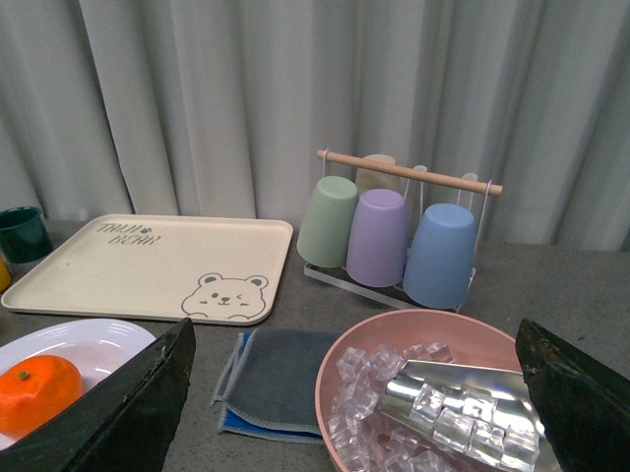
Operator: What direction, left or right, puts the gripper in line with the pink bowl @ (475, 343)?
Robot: right
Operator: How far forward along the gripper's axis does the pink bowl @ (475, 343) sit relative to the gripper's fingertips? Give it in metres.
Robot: 0.199 metres
